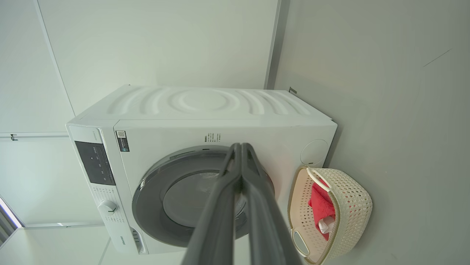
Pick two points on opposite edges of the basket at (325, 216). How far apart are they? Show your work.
Physical span ≈ 25.2 cm
Edges: (288, 210), (366, 223)
Span in pixels = √((366 - 288)² + (223 - 210)²) = 79 px
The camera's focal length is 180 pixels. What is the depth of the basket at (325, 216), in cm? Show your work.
Depth = focal length × physical span / span in pixels = 180 × 25.2 / 79 = 57.4 cm
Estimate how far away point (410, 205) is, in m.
0.374
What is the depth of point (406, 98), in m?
0.389
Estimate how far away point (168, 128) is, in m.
0.474
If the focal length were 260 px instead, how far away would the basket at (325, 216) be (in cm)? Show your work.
Depth = focal length × physical span / span in pixels = 260 × 25.2 / 79 = 82.9 cm
